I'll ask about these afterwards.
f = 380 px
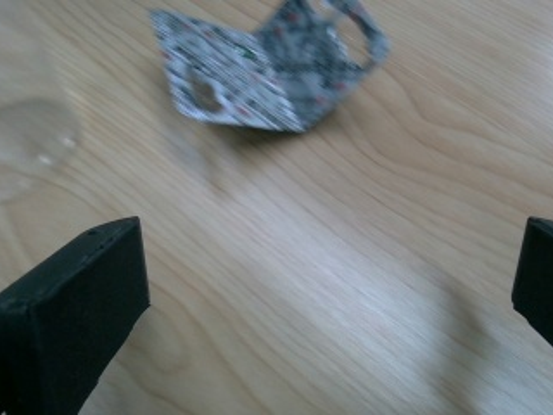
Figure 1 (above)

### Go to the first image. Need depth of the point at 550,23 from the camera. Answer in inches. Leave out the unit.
6.2

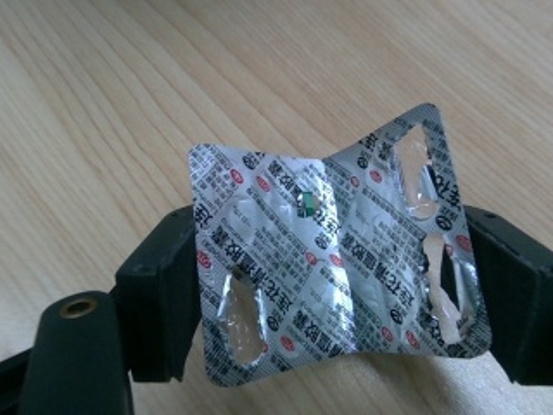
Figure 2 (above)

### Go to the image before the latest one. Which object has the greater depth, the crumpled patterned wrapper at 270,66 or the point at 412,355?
crumpled patterned wrapper at 270,66

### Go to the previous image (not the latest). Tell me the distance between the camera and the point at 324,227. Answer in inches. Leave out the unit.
4.7

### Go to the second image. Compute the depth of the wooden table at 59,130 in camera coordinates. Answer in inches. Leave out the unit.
6.1

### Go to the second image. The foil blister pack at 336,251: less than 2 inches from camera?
no

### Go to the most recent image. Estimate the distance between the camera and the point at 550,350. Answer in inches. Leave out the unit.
2.6

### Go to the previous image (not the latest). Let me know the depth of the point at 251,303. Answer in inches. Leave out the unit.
4.3

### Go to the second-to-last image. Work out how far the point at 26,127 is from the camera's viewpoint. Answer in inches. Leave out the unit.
5.7

